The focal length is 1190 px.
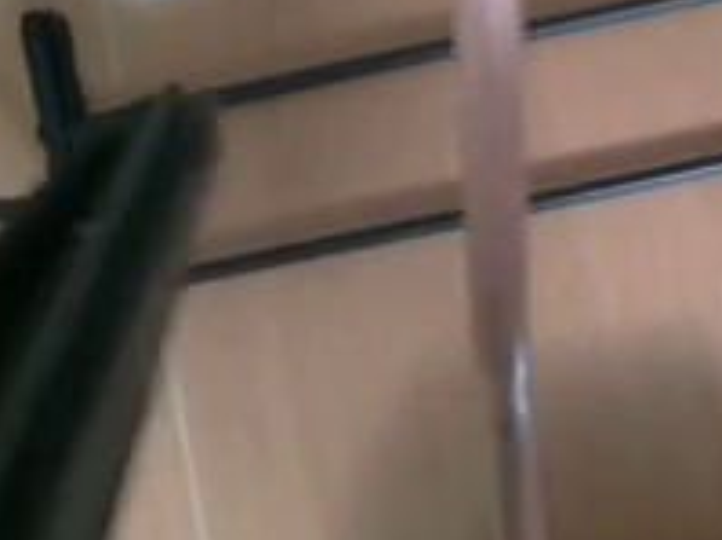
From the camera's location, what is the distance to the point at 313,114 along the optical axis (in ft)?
3.897

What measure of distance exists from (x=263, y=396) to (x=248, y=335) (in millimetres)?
61

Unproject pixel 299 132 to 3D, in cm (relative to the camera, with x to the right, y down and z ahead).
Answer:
(-5.9, -13.9, 119.0)

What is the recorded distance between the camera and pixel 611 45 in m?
1.137

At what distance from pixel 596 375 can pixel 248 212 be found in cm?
37.7

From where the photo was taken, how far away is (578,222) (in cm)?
114.6

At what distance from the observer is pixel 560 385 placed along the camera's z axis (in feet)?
3.761

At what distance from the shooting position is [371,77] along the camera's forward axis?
3.863ft

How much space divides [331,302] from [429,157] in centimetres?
17.1

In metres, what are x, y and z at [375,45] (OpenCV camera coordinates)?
(0.015, -0.225, 1.178)

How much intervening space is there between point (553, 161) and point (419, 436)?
0.297 m

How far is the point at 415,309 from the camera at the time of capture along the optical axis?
46.20 inches

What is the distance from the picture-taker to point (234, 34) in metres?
1.200

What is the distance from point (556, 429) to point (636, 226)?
21.0 cm

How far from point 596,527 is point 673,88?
0.430 metres

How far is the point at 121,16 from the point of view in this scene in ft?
3.996

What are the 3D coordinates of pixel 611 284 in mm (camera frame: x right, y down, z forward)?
(243, 13, 1142)

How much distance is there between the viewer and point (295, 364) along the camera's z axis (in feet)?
3.909
